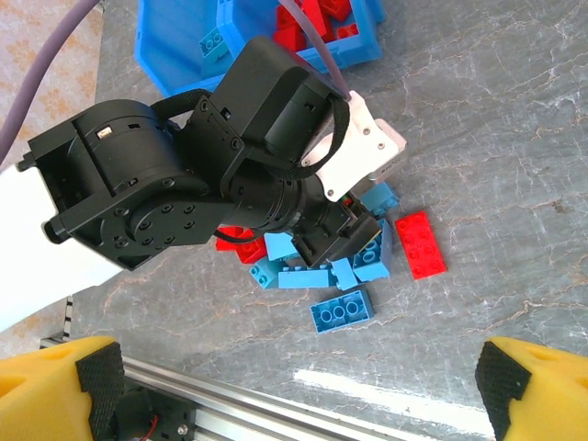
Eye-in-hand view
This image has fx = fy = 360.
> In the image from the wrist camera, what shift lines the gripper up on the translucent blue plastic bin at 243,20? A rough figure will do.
Left 62 millimeters and up 97 millimeters.
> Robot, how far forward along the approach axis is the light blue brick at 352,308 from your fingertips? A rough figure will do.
238 millimeters.
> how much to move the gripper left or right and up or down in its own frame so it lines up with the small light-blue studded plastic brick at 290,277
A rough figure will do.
Left 8 millimeters and down 170 millimeters.
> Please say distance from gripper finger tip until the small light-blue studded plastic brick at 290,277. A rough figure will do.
320 millimeters.
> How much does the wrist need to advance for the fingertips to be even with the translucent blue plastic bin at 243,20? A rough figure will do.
399 millimeters.
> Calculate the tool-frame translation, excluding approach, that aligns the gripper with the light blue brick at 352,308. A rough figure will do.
Right 59 millimeters and down 186 millimeters.
